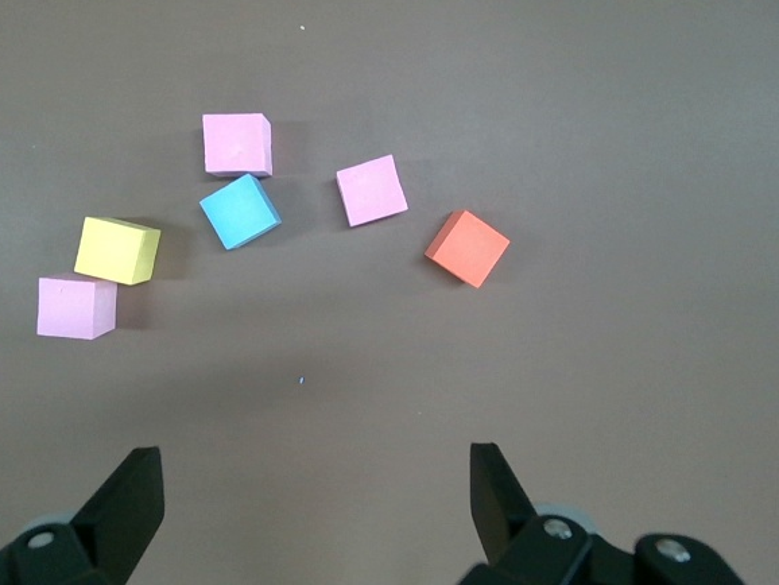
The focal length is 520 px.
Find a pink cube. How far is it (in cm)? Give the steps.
Location: (235, 136)
Endpoints: (204, 146), (270, 144)
Span in pixels = √((270 - 204)² + (146 - 144)²) = 66 px
Actual span ≈ 6.9 cm
Depth = focal length · actual span / span in pixels = 520 · 6.9 / 66 = 54.4 cm
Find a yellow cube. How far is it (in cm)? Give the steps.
Location: (115, 248)
Endpoints: (79, 243), (154, 259)
Span in pixels = √((154 - 79)² + (259 - 243)²) = 77 px
Actual span ≈ 8.0 cm
Depth = focal length · actual span / span in pixels = 520 · 8.0 / 77 = 54.0 cm
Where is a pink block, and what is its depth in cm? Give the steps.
Location: (369, 186)
Endpoints: (343, 199), (398, 182)
Span in pixels = √((398 - 343)² + (199 - 182)²) = 58 px
Actual span ≈ 6.1 cm
Depth = focal length · actual span / span in pixels = 520 · 6.1 / 58 = 54.7 cm
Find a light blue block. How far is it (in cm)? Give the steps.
Location: (241, 213)
Endpoints: (213, 227), (267, 196)
Span in pixels = √((267 - 213)² + (227 - 196)²) = 62 px
Actual span ≈ 6.6 cm
Depth = focal length · actual span / span in pixels = 520 · 6.6 / 62 = 55.4 cm
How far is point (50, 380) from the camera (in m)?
0.62
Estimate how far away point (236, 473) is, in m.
0.63
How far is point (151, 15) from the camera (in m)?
0.59
